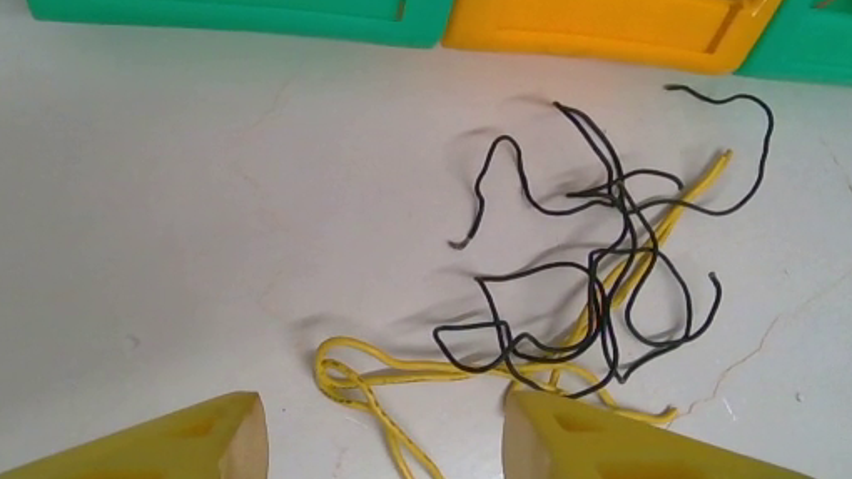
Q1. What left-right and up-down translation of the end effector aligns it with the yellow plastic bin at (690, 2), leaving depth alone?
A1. 11 centimeters right / 3 centimeters up

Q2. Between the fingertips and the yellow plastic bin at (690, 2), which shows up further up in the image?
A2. the yellow plastic bin at (690, 2)

